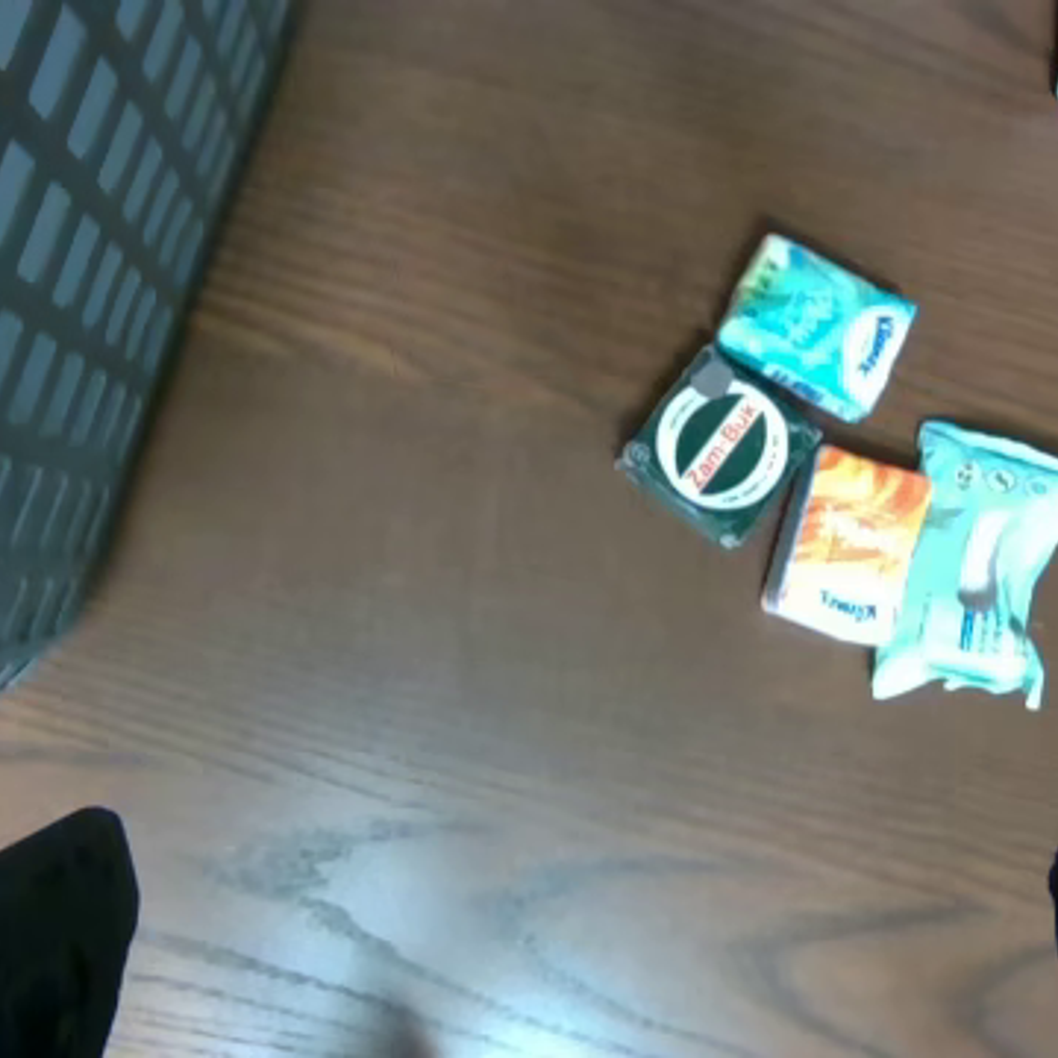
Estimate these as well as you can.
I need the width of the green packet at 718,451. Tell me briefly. Roughly 0.065 meters.
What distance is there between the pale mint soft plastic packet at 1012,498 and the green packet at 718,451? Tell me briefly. Roughly 0.125 meters in a straight line.
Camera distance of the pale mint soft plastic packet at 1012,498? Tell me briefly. Roughly 0.400 meters from the viewpoint.
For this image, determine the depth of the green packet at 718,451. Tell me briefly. The green packet at 718,451 sits about 0.402 meters away.
